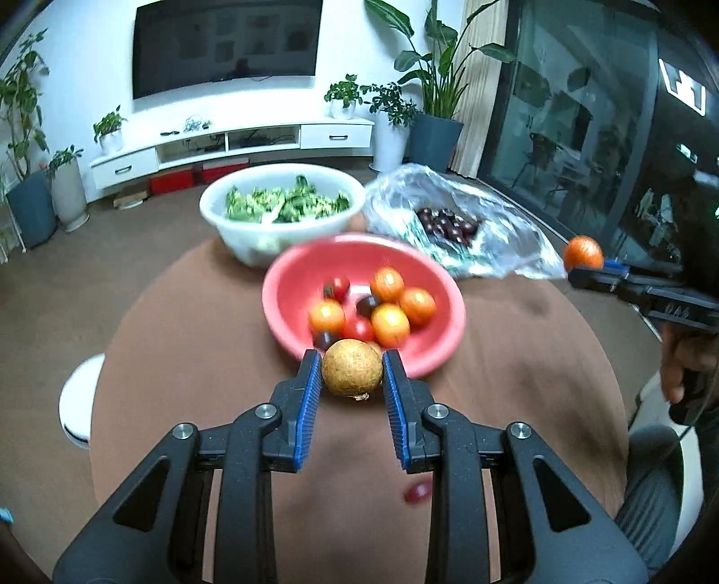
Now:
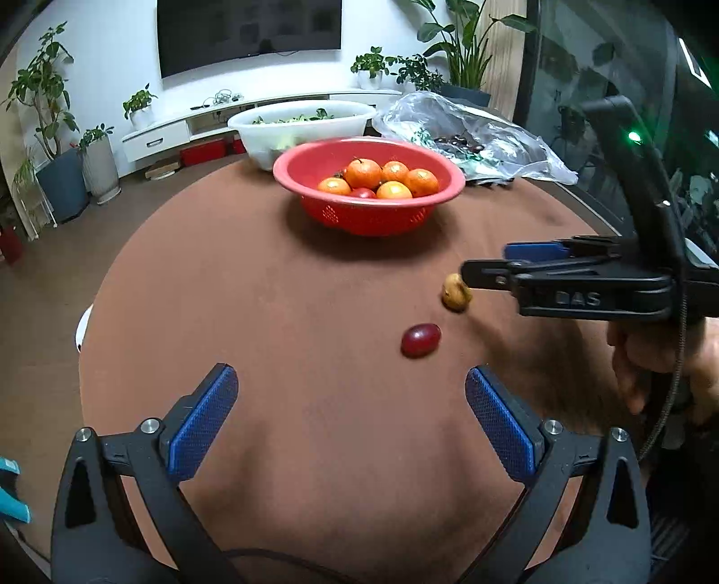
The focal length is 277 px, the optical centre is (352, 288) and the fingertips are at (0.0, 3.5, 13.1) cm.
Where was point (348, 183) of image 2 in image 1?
[341, 311]
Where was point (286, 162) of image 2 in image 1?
[273, 287]
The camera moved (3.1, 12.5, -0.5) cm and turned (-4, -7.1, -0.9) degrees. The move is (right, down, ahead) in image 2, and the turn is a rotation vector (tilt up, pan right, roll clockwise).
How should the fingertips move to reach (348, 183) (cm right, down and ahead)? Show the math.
Same point in image 1: (341, 311)
Lens distortion: small
With the camera's turn undone = (341, 311) rotated by (4, 7.1, 0.9) degrees = (375, 292)
Shift in y = 292 - 183 = 109 px
Pixels from centre = 292 - 288 = 4 px
Depth = (focal length * move down - pixels from centre * move ahead) / shift = (277 * 12.5 - 4 * (-0.5)) / 109 = (3462.5 - (-2)) / 109 = 3464.5 / 109 = 31.8 cm
Right of the camera: about -0.5 cm
Down from the camera: about -12.6 cm
From the fingertips = (right, down, depth) - fingertips = (-0.5, -12.6, 31.8) - (0.0, 3.5, 13.1) = (-0.5, -16.1, 18.7) cm
Would closing now pinch that exact spot? no
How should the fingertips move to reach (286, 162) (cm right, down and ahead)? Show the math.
Same point in image 1: (273, 287)
Lens distortion: too large to triangulate
Depth by eye: about 28.9 cm
Right of the camera: about -7.6 cm
Down from the camera: about -14.4 cm
From the fingertips = (right, down, depth) - fingertips = (-7.6, -14.4, 28.9) - (0.0, 3.5, 13.1) = (-7.6, -17.9, 15.8) cm
Would closing now pinch that exact spot? no
